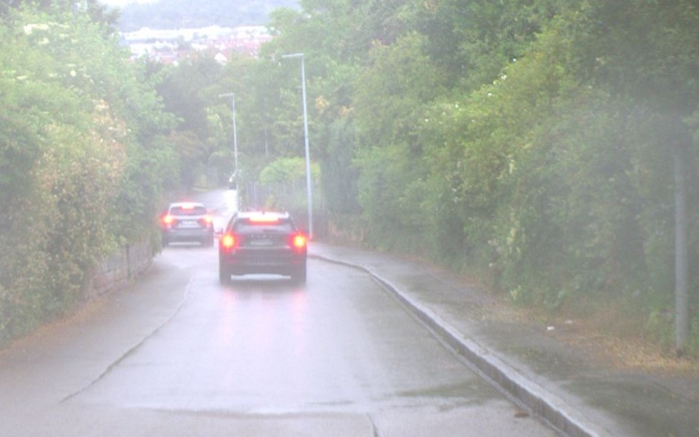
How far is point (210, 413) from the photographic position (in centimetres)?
1763

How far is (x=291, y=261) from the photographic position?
48551 mm

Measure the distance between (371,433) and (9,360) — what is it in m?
7.76

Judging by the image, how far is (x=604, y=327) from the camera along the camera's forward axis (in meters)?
25.8

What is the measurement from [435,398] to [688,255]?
5.26m

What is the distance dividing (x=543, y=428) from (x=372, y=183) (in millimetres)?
55113

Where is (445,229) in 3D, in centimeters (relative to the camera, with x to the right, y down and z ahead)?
(235, 26, 6048)

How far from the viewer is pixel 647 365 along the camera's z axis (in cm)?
2017

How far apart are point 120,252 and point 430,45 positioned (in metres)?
15.7

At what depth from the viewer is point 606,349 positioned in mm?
23180

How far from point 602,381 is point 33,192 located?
850 cm

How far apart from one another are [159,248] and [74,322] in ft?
69.3

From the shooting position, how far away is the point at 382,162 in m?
65.0

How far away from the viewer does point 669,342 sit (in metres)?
23.3

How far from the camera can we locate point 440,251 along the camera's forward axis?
5497 cm

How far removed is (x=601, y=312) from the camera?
28390 millimetres

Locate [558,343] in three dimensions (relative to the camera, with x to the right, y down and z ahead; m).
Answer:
(2.05, 1.22, 23.95)

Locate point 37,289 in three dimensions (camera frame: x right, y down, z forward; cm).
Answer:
(-348, 78, 2733)
